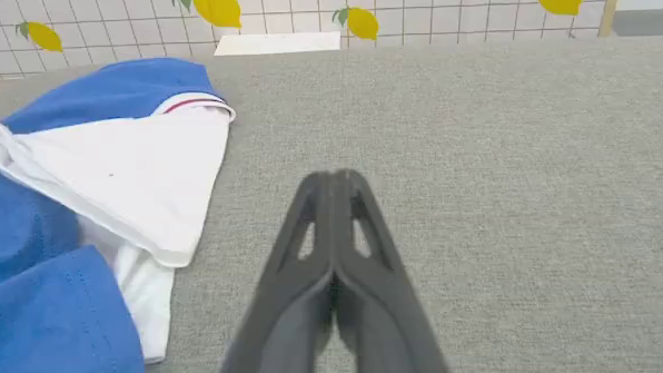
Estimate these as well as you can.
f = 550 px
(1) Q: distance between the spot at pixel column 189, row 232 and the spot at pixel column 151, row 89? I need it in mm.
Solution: 118
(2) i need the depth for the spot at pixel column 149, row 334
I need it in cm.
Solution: 24.5
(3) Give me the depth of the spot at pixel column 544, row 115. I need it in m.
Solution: 0.347
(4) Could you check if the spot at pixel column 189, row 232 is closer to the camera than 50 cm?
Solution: yes
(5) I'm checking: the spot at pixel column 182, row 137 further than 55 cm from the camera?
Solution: no
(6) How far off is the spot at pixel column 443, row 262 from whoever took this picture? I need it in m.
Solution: 0.265
